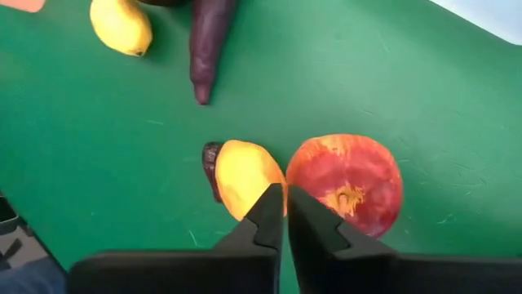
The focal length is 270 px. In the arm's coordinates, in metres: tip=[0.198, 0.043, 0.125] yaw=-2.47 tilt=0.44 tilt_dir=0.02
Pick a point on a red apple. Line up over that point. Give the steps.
Red apple: pixel (349, 180)
Going straight down, the gripper lands at: (311, 171)
Offset right in the image ~ 0.022 m
Offset up in the image ~ -0.003 m
Image right, in the arm's axes = (cos(yaw), sin(yaw)) = (cos(-2.47), sin(-2.47)) = (-0.783, -0.622)
Image up, in the arm's axes = (-sin(yaw), cos(yaw)) = (0.622, -0.783)
Move = offset right * image right + offset up * image up = 0.022 * (-0.783, -0.622) + (-0.003) * (0.622, -0.783) = (-0.019, -0.011) m
Target = tip + move = (0.198, 0.043) + (-0.019, -0.011) = (0.179, 0.032) m
Length of the move = sqrt((-0.019)**2 + (-0.011)**2) = 0.022 m
Lined up before moving (within 0.02 m)? 0.022 >= 0.02, so no
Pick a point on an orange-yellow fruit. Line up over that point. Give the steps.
Orange-yellow fruit: pixel (243, 173)
Going straight down, the gripper lands at: (311, 171)
Offset right in the image ~ -0.056 m
Offset up in the image ~ -0.009 m
Image right, in the arm's axes = (cos(yaw), sin(yaw)) = (cos(-2.47), sin(-2.47)) = (-0.783, -0.622)
Image up, in the arm's axes = (-sin(yaw), cos(yaw)) = (0.622, -0.783)
Move = offset right * image right + offset up * image up = -0.056 * (-0.783, -0.622) + (-0.009) * (0.622, -0.783) = (0.038, 0.042) m
Target = tip + move = (0.198, 0.043) + (0.038, 0.042) = (0.236, 0.085) m
Length of the move = sqrt(0.038**2 + 0.042**2) = 0.057 m
Lined up before moving (within 0.02 m)? 0.057 >= 0.02, so no
